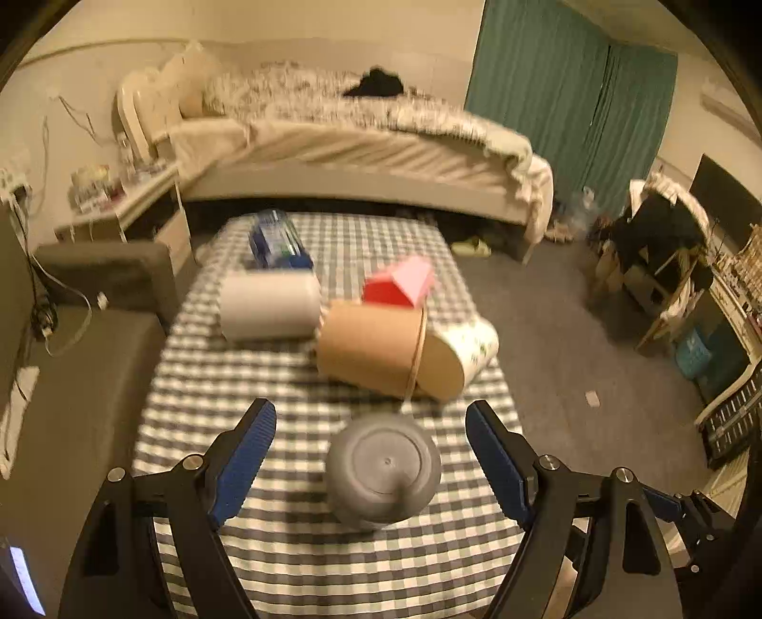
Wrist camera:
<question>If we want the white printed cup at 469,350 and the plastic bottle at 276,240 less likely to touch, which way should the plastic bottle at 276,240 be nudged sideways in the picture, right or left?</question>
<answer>left</answer>
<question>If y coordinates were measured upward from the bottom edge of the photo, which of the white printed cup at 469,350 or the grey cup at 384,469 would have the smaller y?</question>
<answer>the grey cup</answer>
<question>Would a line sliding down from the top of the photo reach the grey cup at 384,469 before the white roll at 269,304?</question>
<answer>no</answer>
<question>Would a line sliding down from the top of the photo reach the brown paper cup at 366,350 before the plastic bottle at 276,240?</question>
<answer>no</answer>
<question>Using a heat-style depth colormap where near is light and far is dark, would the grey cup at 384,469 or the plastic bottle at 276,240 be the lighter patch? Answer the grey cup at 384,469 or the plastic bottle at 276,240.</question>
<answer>the grey cup</answer>
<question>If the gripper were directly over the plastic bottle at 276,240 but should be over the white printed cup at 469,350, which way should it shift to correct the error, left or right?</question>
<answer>right</answer>
